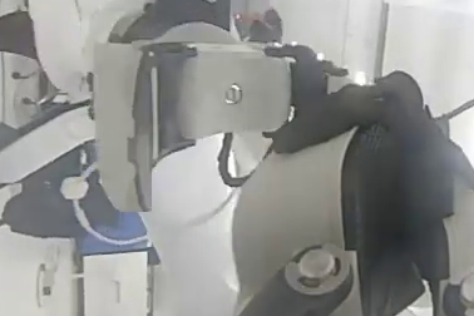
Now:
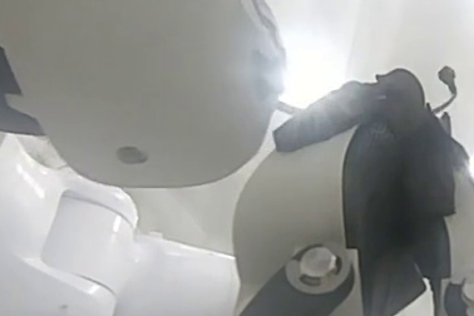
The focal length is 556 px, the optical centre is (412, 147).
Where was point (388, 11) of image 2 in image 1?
out of view
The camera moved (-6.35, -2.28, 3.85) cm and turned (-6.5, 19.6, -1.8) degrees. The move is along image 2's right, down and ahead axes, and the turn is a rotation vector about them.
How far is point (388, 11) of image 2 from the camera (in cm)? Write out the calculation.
Same point in image 1: out of view, so can't triangulate
Depth by eye ≈ 578.9 cm
